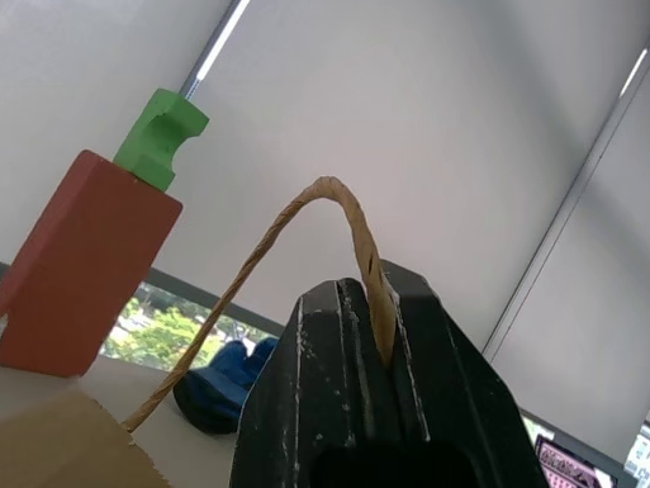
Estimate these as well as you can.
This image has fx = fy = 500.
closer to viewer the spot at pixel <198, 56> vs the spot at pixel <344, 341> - the spot at pixel <344, 341>
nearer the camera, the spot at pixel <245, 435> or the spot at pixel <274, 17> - the spot at pixel <245, 435>
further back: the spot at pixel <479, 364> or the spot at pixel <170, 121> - the spot at pixel <170, 121>
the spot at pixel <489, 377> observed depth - 6.5 cm
